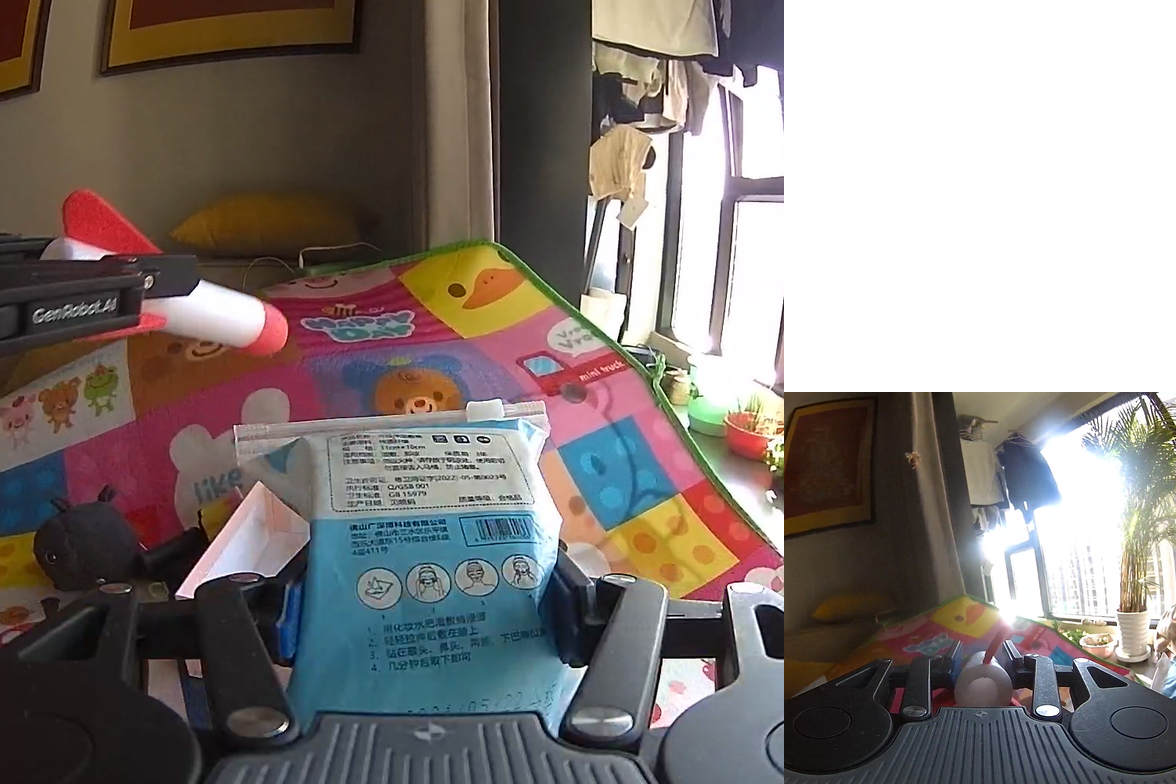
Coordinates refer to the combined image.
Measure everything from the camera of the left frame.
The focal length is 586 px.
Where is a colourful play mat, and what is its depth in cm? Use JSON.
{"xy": [640, 511], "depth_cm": 54.7}
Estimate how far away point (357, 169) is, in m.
1.319
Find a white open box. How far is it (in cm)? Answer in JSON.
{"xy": [251, 542], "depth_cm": 44.5}
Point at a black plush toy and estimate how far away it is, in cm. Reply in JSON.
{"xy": [79, 546], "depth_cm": 38.2}
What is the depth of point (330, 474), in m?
0.129
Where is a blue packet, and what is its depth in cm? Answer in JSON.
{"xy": [422, 535], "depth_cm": 11.8}
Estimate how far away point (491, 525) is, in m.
0.122
